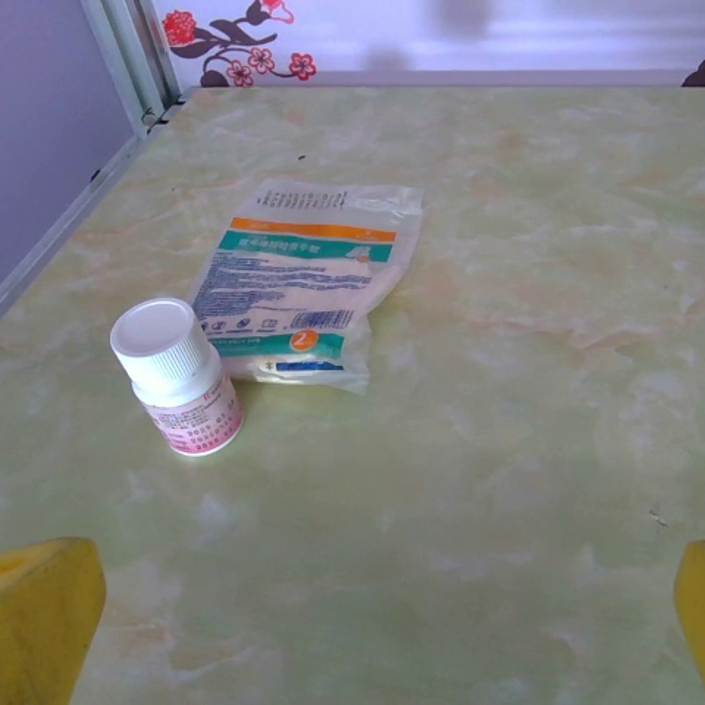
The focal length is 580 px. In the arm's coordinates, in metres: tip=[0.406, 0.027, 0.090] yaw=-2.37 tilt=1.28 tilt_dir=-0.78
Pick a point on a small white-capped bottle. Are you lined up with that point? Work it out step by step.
Small white-capped bottle: pixel (163, 348)
Going straight down, the gripper lands at: (405, 668)
Gap right in the image: about -0.065 m
Gap up in the image: about 0.069 m
Image right, in the arm's axes = (cos(yaw), sin(yaw)) = (cos(-2.37), sin(-2.37)) = (-0.717, -0.697)
Image up, in the arm's axes = (-sin(yaw), cos(yaw)) = (0.697, -0.717)
Move = gap right * image right + gap up * image up = -0.065 * (-0.717, -0.697) + 0.069 * (0.697, -0.717) = (0.095, -0.004) m
Goal = tip + move = (0.406, 0.027) + (0.095, -0.004) = (0.501, 0.023) m
Length of the move = sqrt(0.095^2 + (-0.004)^2) = 0.095 m
Lined up (within 0.02 m)? 0.095 >= 0.02, so no
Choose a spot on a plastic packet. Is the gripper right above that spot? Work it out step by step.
Plastic packet: pixel (310, 256)
Going straight down, the gripper lands at: (405, 668)
Gap right in the image: about -0.039 m
Gap up in the image: about 0.166 m
Image right, in the arm's axes = (cos(yaw), sin(yaw)) = (cos(-2.37), sin(-2.37)) = (-0.717, -0.697)
Image up, in the arm's axes = (-sin(yaw), cos(yaw)) = (0.697, -0.717)
Move = gap right * image right + gap up * image up = -0.039 * (-0.717, -0.697) + 0.166 * (0.697, -0.717) = (0.144, -0.092) m
Goal = tip + move = (0.406, 0.027) + (0.144, -0.092) = (0.550, -0.065) m
Length of the move = sqrt(0.144^2 + (-0.092)^2) = 0.171 m
Lined up (within 0.02 m)? 0.171 >= 0.02, so no
